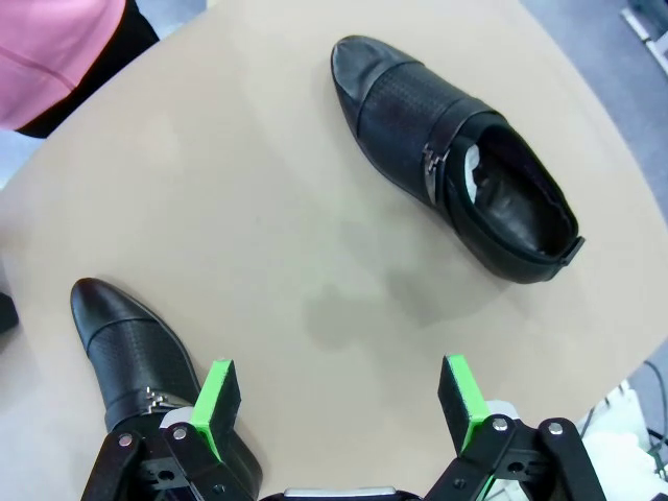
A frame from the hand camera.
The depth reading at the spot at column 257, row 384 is 33.1 cm.
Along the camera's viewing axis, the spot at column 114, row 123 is 35.7 cm out.
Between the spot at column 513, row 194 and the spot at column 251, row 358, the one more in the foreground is the spot at column 513, row 194.
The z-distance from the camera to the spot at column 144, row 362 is 28.7 cm.
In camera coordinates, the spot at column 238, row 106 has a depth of 34.5 cm.
